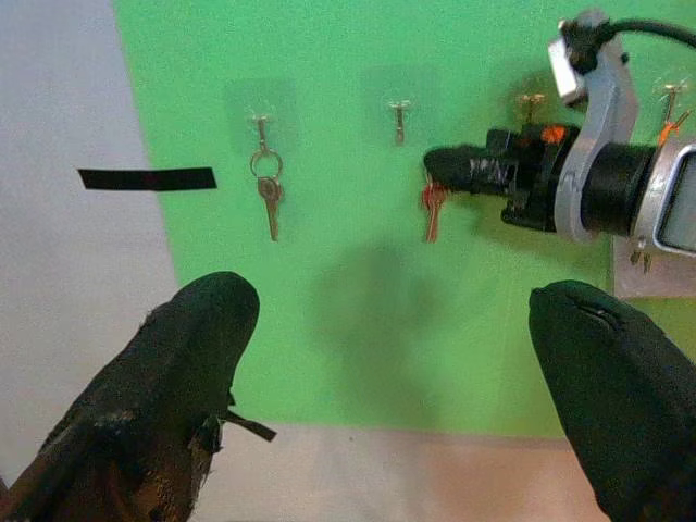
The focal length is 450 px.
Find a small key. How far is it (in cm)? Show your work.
Position in the image: (269, 187)
Opposite edges: (270, 176), (270, 233)
Apparent size = 233 - 176 = 57 px
Real size ≈ 4.6 cm
Distance from the camera = focal length * real size / apparent size = 450 * 4.6 / 57 = 36.3 cm
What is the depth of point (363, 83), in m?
0.300
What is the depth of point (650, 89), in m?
0.290
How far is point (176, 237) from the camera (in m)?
0.360
